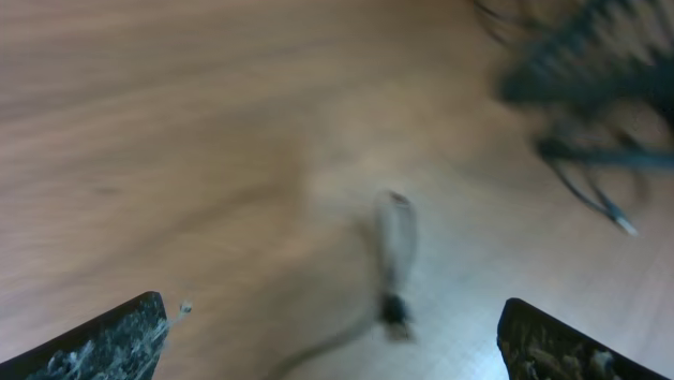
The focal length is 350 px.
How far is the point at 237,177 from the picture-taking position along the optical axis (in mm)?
236

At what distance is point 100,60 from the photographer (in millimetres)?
229

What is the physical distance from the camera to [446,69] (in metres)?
0.371

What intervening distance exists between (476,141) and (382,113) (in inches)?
4.22

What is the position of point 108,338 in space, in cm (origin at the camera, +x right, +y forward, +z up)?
(-4.7, 7.2, -3.1)

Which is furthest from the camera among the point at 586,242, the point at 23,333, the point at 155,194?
the point at 586,242

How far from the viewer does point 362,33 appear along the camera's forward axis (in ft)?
1.111

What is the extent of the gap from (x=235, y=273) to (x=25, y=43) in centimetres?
19.3

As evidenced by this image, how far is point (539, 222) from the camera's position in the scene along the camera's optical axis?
1.113 feet

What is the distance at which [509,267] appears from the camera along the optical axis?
30.2 cm

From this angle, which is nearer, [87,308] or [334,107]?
[87,308]

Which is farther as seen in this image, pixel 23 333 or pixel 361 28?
pixel 361 28

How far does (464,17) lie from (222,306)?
0.419 meters

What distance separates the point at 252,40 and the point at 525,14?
0.415 meters

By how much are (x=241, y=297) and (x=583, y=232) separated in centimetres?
35.1

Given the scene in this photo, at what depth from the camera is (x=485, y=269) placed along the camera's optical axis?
0.291m

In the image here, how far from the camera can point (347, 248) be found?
9.77 inches

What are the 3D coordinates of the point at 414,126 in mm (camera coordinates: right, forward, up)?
(71, 320, 59)

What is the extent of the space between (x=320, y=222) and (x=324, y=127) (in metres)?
0.080

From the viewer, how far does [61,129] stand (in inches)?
8.04

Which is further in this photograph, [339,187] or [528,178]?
[528,178]

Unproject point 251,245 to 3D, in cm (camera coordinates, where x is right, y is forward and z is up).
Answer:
(-5.5, 22.3, -3.5)

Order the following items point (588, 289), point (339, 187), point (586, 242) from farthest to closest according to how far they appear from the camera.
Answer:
point (586, 242)
point (588, 289)
point (339, 187)
